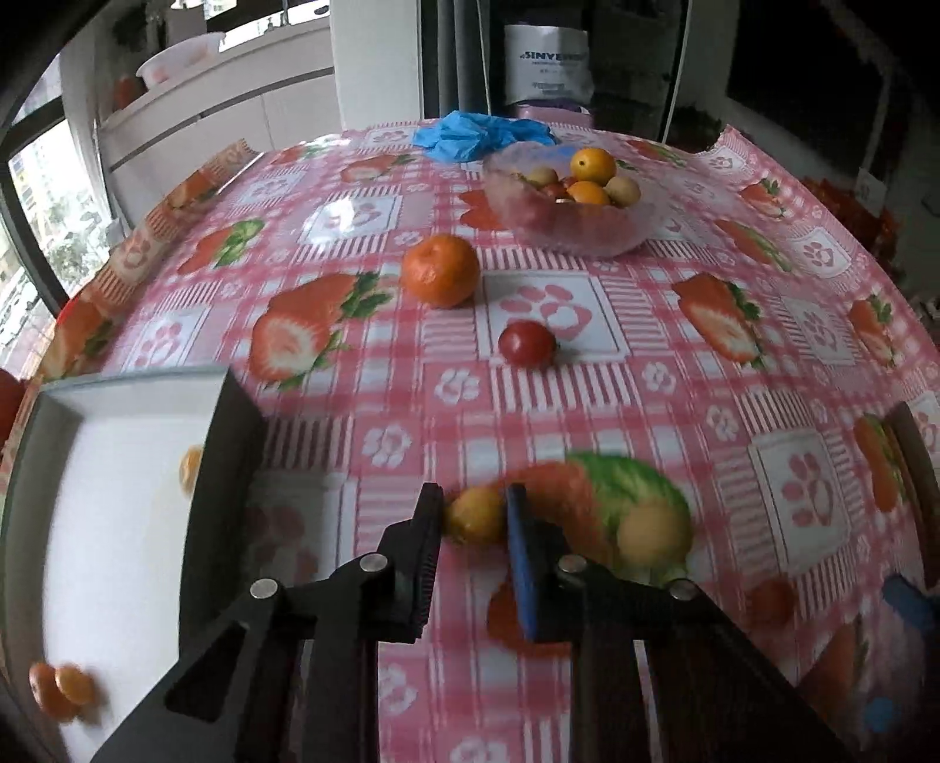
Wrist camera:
Suppose the image is a map with north at the top. Is the small yellow fruit seen at (474,517) north of the red tomato seen at (527,343)?
A) no
B) yes

A

Suppose a depth sensor's output is colored so far things are bright and near things are dark. Which of the red tomato seen at (527,343) or the tan fruit seen at (543,176) shows up brighter?
A) the tan fruit
B) the red tomato

A

When painting this scene from back to front, would the tan fruit seen at (543,176) be painted before the red tomato seen at (527,343)?
A) yes
B) no

A

